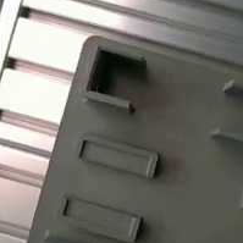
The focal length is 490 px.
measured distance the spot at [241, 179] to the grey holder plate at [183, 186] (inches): 1.6
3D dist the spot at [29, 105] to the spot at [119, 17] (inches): 3.7
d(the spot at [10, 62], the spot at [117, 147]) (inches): 4.2
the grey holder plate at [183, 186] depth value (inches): 13.8
